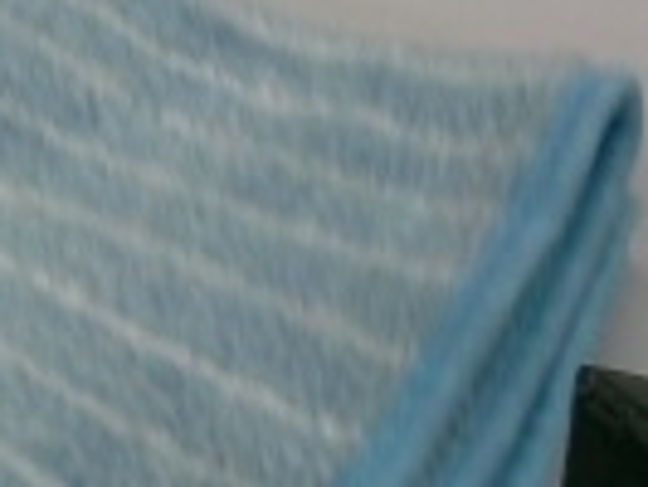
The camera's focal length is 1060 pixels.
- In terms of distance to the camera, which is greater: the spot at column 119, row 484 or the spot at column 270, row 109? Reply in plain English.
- The spot at column 270, row 109 sits farther back.
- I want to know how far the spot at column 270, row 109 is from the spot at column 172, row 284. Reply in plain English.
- About 4.4 centimeters.
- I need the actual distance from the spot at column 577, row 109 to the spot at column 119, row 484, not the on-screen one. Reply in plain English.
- About 10.0 centimeters.
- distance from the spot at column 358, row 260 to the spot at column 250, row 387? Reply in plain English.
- Roughly 3.0 centimeters in a straight line.
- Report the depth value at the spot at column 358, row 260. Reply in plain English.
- Its depth is about 19.0 centimeters.
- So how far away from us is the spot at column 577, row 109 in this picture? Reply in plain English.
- The camera is 19.3 centimeters from the spot at column 577, row 109.
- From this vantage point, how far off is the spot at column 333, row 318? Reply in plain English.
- About 18.4 centimeters.
